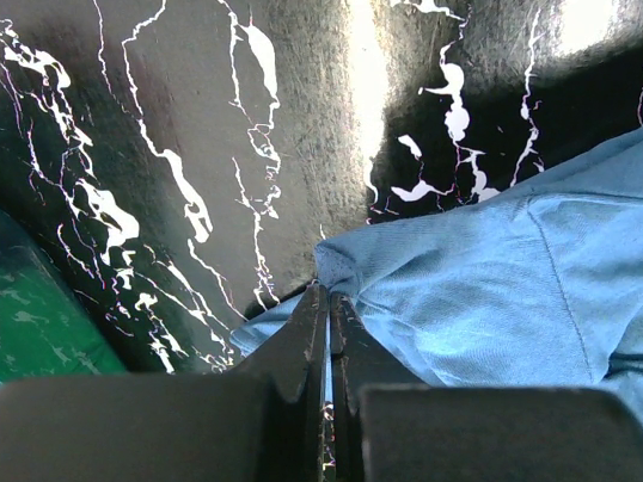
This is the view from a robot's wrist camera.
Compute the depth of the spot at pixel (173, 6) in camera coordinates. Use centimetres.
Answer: I'd estimate 17.2 centimetres.
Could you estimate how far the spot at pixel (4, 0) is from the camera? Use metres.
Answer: Close to 0.191 metres.
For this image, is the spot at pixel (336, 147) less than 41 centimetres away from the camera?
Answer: Yes.
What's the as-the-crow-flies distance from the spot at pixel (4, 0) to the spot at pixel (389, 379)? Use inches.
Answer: 8.5 inches or so.
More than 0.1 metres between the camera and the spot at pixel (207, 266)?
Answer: Yes.
